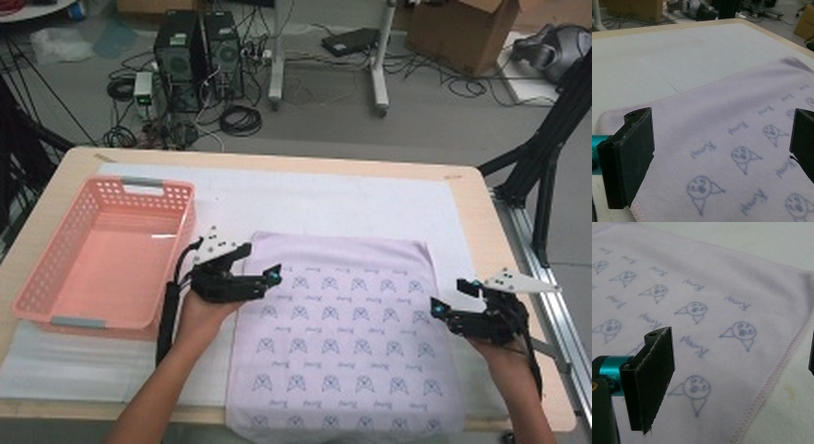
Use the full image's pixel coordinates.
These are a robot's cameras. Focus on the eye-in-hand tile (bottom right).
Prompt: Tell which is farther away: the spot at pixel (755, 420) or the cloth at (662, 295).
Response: cloth at (662, 295)

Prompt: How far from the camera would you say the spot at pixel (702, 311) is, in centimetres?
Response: 19.9

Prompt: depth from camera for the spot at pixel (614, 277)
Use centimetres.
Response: 25.7

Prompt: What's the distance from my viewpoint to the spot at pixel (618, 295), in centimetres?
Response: 23.3

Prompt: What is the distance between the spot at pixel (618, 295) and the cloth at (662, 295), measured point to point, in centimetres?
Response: 5.0

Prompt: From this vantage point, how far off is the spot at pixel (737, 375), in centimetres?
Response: 15.0

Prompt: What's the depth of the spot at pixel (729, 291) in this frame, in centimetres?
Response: 21.1

